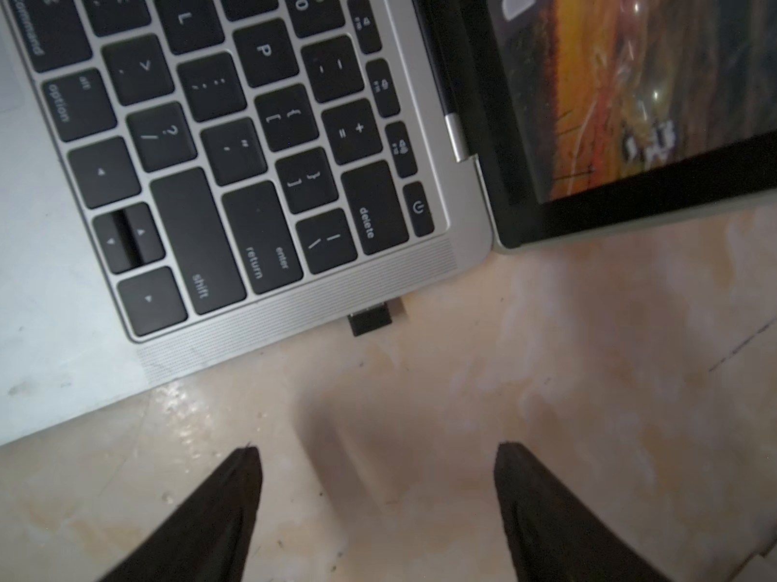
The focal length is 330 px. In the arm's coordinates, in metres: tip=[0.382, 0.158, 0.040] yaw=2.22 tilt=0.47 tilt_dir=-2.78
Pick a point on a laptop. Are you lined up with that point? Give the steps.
Laptop: at (188, 176)
Spot straight below the gripper: (366, 432)
Offset right in the image ≈ -0.058 m
Offset up in the image ≈ 0.081 m
Image right, in the arm's axes = (cos(yaw), sin(yaw)) = (cos(2.22), sin(2.22)) = (-0.605, 0.797)
Image up, in the arm's axes = (-sin(yaw), cos(yaw)) = (-0.797, -0.605)
Move = offset right * image right + offset up * image up = -0.058 * (-0.605, 0.797) + 0.081 * (-0.797, -0.605) = (-0.029, -0.095) m
New position = tip + move = (0.382, 0.158) + (-0.029, -0.095) = (0.353, 0.063) m
Length of the move = sqrt((-0.029)^2 + (-0.095)^2) = 0.099 m
Lined up (within 0.02 m)? 0.099 >= 0.02, so no
